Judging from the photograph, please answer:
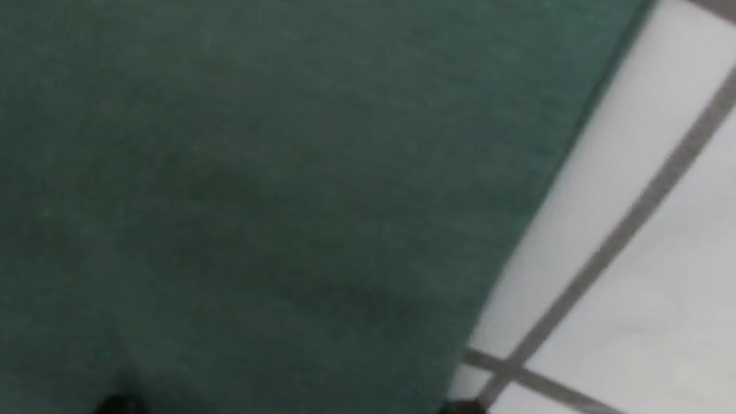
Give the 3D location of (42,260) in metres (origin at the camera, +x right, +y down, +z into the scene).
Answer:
(-0.038, 0.006, 0.103)

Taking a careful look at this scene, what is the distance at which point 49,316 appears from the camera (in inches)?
4.19

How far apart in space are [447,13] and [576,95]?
0.051 ft

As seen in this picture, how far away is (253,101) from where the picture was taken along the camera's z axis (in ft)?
0.310

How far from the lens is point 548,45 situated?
0.303 feet

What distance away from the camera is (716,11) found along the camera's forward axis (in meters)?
0.095

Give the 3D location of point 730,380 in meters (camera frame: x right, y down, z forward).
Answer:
(0.043, 0.021, 0.114)

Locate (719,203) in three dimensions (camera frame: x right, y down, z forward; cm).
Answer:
(3.8, 0.0, 10.4)

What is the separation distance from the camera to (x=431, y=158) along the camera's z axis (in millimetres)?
97

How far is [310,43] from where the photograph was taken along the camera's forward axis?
3.63 inches

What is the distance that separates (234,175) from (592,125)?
3.9 centimetres

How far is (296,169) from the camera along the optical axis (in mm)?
98

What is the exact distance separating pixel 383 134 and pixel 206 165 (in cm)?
1.9

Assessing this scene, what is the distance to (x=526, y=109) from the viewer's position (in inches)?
3.74

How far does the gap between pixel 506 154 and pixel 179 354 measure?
0.045 meters

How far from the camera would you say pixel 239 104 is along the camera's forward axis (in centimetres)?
9.5

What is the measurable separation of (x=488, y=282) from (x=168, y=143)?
3.9cm
